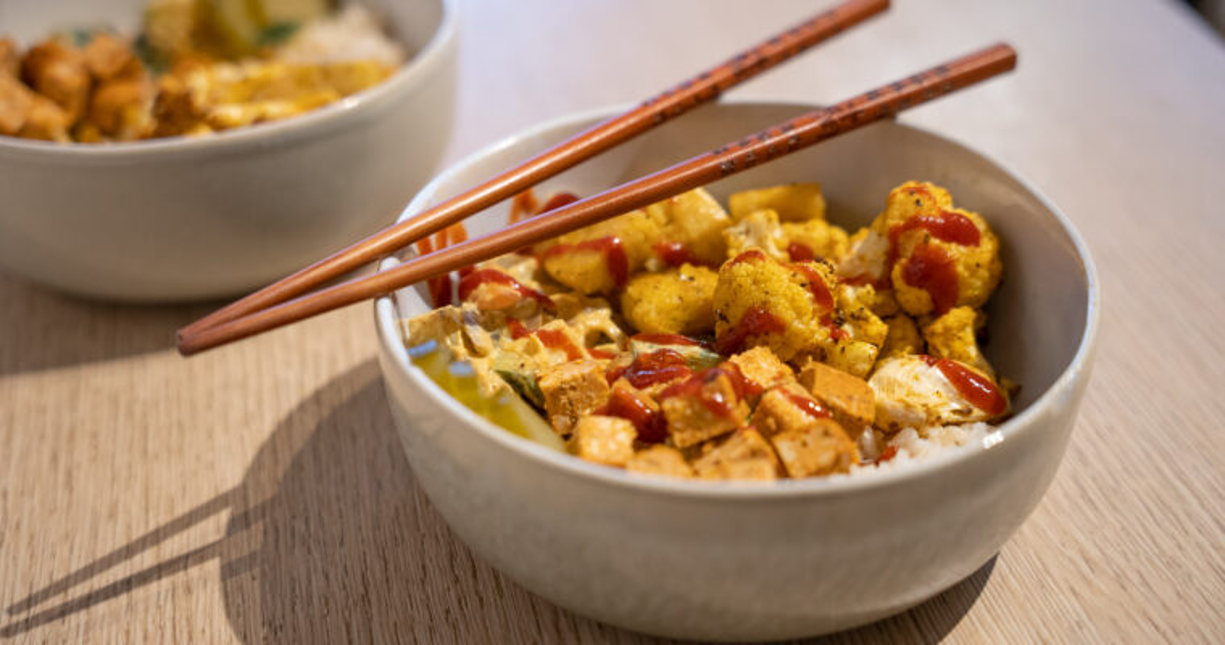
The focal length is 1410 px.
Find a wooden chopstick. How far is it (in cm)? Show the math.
Pixel: (631, 192)
Endpoints: (186, 353), (1011, 57)
Apparent span = sqrt((1011 - 186)^2 + (353 - 57)^2) = 876 px
True span ≈ 21.7 cm
Depth = focal length * true span / apparent span = 1410 * 21.7 / 876 = 34.9 cm
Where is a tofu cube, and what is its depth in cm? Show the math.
Pixel: (739, 458)
Endpoints: (693, 463), (774, 455)
Apparent span = sqrt((774 - 693)^2 + (463 - 455)^2) = 81 px
True span ≈ 1.7 cm
Depth = focal length * true span / apparent span = 1410 * 1.7 / 81 = 29.6 cm
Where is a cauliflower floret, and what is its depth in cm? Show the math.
Pixel: (924, 395)
Endpoints: (867, 382), (1006, 408)
Apparent span = sqrt((1006 - 867)^2 + (408 - 382)^2) = 141 px
True span ≈ 3.3 cm
Depth = focal length * true span / apparent span = 1410 * 3.3 / 141 = 33.0 cm
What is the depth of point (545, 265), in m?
0.376
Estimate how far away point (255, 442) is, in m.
0.381
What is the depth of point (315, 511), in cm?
35.9
